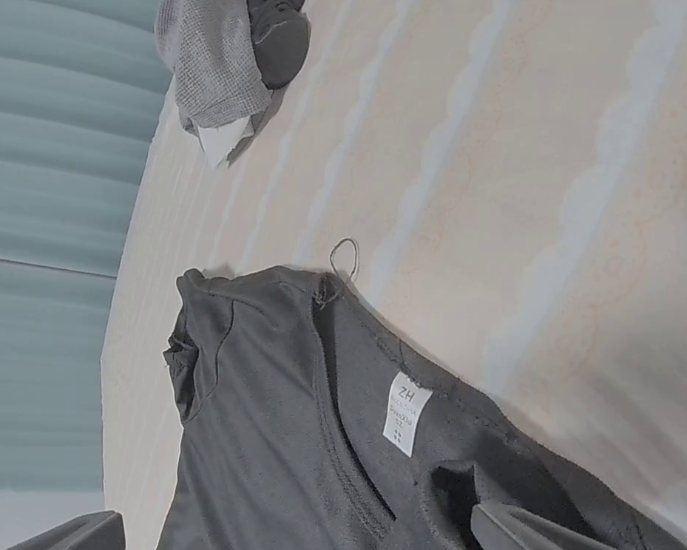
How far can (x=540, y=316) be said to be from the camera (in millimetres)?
127

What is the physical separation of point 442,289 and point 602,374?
7.3cm

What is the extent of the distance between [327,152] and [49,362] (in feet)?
6.493

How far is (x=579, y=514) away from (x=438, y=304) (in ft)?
0.313

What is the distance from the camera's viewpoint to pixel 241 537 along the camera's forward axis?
237 millimetres

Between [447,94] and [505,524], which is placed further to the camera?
[447,94]

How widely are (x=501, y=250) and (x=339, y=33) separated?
230mm

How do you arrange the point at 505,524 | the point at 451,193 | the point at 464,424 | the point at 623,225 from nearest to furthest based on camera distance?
the point at 505,524, the point at 623,225, the point at 464,424, the point at 451,193

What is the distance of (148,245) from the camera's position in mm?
779

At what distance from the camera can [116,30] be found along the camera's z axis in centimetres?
112.9

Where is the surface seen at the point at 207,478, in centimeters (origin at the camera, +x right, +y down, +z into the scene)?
(-12.0, 18.2, 29.9)

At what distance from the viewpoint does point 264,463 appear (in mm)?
233

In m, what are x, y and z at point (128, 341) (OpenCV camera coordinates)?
(-0.506, 0.150, 0.806)

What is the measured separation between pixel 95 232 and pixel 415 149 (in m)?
1.609

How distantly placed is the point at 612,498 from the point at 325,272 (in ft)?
0.555

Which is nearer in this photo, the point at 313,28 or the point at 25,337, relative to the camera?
the point at 313,28

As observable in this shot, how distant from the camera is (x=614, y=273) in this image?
0.359 ft

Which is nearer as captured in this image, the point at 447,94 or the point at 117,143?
the point at 447,94

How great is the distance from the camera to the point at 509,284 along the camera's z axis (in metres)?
0.139

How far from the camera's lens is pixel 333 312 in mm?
210

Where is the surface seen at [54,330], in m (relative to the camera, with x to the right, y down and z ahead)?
(-1.347, 0.232, 1.472)

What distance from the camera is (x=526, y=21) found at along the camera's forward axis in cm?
14.9

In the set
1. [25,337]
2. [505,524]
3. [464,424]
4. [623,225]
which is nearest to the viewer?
[505,524]
